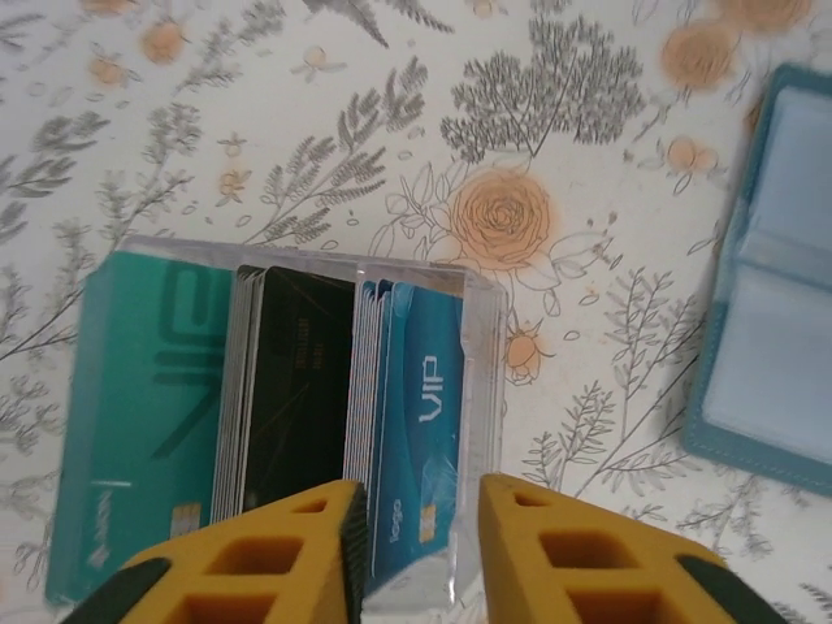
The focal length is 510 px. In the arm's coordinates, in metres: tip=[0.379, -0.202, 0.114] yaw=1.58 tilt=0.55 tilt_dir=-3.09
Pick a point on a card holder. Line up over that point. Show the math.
Card holder: pixel (761, 395)
Spot straight below the gripper: (427, 448)
Gap right in the image ≈ 0.124 m
Gap up in the image ≈ 0.012 m
Image right, in the arm's axes = (cos(yaw), sin(yaw)) = (cos(1.58), sin(1.58)) = (-0.009, 1.000)
Image up, in the arm's axes = (-sin(yaw), cos(yaw)) = (-1.000, -0.009)
Move = gap right * image right + gap up * image up = 0.124 * (-0.009, 1.000) + 0.012 * (-1.000, -0.009) = (-0.013, 0.124) m
Goal = tip + move = (0.379, -0.202) + (-0.013, 0.124) = (0.366, -0.078) m
Distance to move = sqrt((-0.013)^2 + 0.124^2) = 0.125 m
Lined up before moving (within 0.02 m)? 0.125 >= 0.02, so no
